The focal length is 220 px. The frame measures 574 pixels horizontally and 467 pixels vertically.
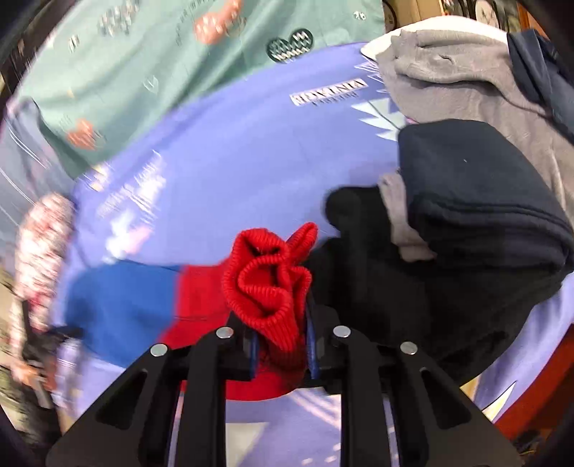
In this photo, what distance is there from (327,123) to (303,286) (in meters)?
0.34

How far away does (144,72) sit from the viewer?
1.337 ft

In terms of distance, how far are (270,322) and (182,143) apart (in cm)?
52.4

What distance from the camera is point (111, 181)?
0.55 metres

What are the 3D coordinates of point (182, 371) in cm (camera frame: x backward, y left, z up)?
(-6.4, 3.7, -5.0)

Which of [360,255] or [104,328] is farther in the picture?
[104,328]

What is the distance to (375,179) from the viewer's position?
0.863 feet

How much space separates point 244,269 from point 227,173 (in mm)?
312

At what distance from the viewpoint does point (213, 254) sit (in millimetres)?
286

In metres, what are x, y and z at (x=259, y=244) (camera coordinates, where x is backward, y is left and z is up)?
(-0.093, 0.010, -0.004)

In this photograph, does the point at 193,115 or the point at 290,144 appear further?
the point at 193,115

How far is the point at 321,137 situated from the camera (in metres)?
0.34

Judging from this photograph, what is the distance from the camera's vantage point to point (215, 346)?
69 millimetres

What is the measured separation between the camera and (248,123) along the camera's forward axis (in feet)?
1.36

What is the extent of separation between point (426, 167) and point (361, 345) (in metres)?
0.13

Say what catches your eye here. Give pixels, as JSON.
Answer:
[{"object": "bunched red ribbed cuffs", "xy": [269, 280]}]

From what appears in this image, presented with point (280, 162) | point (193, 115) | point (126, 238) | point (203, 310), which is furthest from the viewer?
point (193, 115)

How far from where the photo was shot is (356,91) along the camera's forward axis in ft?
1.23
